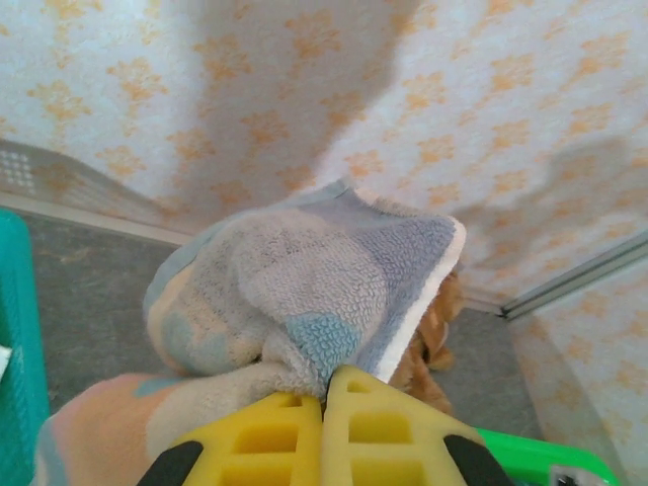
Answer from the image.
towel (x, y):
(303, 294)
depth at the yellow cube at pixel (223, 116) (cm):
not found
closest between the point at (381, 162) and the point at (320, 294):
point at (320, 294)
